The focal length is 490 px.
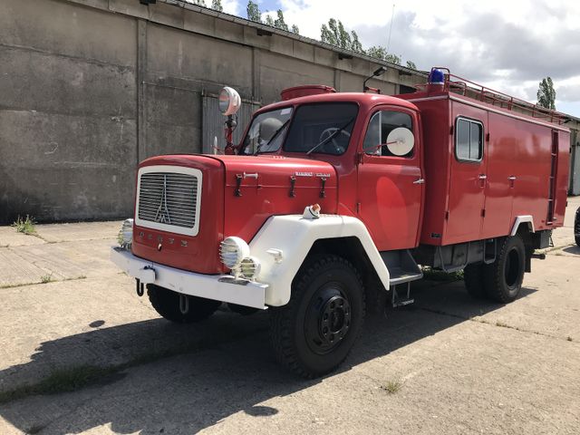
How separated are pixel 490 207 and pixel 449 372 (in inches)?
102

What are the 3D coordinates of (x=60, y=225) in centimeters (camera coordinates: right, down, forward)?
(-538, 18, 1155)

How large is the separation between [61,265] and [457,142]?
5.95 meters

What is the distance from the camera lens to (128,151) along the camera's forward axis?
41.9ft

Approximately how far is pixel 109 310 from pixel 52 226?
6711mm

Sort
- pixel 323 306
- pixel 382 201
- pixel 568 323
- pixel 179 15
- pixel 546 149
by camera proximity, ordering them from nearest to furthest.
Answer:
pixel 323 306, pixel 382 201, pixel 568 323, pixel 546 149, pixel 179 15

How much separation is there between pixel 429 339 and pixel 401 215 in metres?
1.30

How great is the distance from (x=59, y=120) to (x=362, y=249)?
988 centimetres

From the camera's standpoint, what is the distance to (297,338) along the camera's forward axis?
369cm

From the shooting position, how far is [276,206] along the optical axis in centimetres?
392

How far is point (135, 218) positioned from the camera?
4434mm

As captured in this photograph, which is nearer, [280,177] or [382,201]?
[280,177]

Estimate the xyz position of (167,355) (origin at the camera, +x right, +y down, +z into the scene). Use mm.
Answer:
(-1103, 1241, 4426)

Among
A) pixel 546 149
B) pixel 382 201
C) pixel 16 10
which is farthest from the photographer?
pixel 16 10

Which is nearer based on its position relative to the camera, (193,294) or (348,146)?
(193,294)

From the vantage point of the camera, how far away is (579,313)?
6.05m

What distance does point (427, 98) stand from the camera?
530cm

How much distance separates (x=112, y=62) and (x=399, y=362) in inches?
427

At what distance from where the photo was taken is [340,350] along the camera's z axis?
4.05 m

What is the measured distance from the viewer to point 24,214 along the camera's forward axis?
37.0 ft

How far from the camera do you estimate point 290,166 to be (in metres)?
4.03

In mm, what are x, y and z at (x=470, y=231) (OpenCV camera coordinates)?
(2094, 163, 5707)

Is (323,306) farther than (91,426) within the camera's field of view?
Yes
